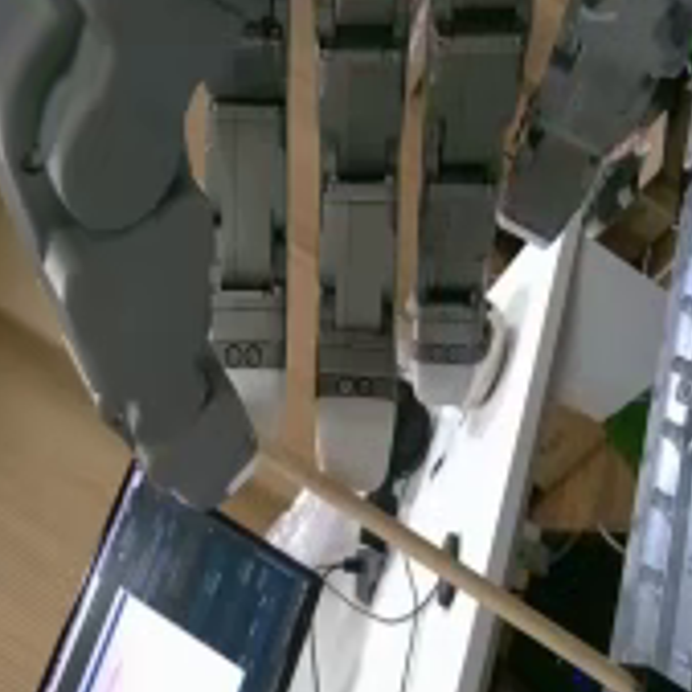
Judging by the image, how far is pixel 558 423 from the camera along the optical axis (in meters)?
1.95

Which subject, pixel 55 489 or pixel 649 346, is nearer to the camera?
pixel 649 346

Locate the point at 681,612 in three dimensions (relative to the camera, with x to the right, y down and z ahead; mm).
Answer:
(123, 73, 206)

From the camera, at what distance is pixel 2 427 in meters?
2.33

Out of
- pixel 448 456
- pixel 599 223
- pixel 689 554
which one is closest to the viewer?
pixel 689 554

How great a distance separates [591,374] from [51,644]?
2.31 m

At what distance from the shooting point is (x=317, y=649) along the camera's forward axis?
0.98 metres

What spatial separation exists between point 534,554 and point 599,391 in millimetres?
399

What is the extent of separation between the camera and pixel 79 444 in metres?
2.38

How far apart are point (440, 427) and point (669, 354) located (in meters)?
0.58

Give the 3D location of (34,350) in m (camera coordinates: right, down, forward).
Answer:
(-1.375, 0.013, 2.420)

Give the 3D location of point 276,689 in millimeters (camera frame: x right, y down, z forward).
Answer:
(-97, 363, 769)

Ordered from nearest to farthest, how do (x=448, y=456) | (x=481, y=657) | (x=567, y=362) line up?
(x=481, y=657) → (x=567, y=362) → (x=448, y=456)

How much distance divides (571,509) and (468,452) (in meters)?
1.37

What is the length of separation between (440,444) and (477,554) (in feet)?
0.87

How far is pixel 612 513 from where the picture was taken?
1.66 metres

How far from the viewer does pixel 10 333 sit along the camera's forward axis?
241.6 centimetres

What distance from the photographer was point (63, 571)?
7.388 feet

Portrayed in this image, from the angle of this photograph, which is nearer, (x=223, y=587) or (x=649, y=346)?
(x=649, y=346)

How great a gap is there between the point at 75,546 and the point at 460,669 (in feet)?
7.29

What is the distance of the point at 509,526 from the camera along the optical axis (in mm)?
526

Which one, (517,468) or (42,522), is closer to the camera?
(517,468)

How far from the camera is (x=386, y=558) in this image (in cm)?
84.7
